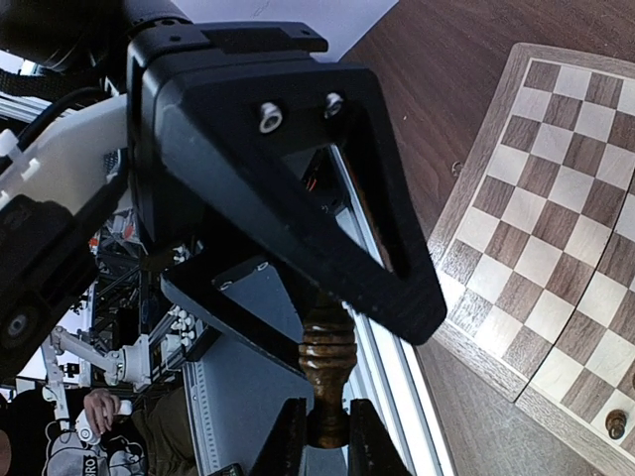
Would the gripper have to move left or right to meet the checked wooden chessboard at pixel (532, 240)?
Right

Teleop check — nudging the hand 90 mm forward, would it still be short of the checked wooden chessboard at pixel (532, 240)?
Yes

